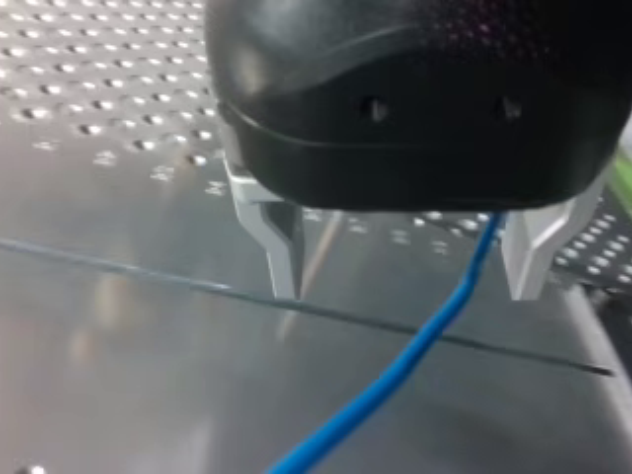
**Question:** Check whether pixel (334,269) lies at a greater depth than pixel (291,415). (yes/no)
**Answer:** Yes.

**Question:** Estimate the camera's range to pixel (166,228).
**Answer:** 210 millimeters.

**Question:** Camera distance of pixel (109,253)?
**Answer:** 192 millimeters.

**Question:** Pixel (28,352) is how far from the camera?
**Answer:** 157 millimeters.

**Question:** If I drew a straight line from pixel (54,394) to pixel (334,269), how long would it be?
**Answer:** 105 millimeters.

